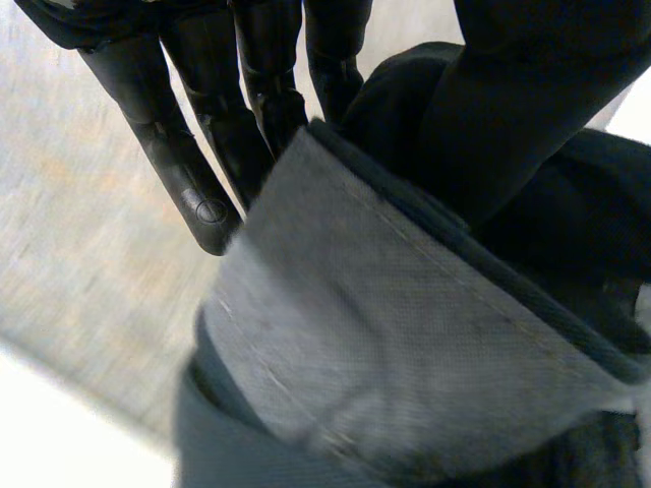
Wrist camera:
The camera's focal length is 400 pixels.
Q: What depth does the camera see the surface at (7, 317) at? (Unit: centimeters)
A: 50.7 centimeters
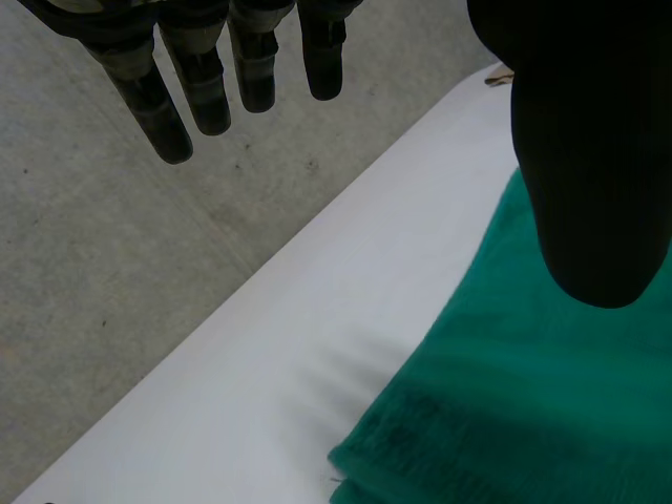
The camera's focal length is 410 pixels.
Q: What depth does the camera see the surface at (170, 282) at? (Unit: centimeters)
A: 63.4 centimeters
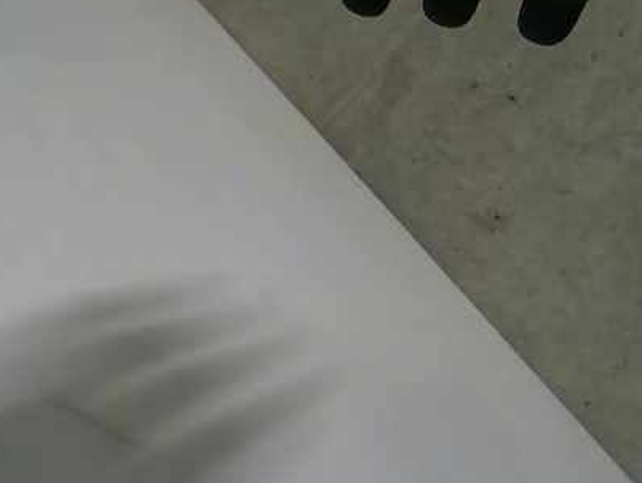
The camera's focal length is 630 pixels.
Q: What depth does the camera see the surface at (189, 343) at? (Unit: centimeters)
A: 27.9 centimeters
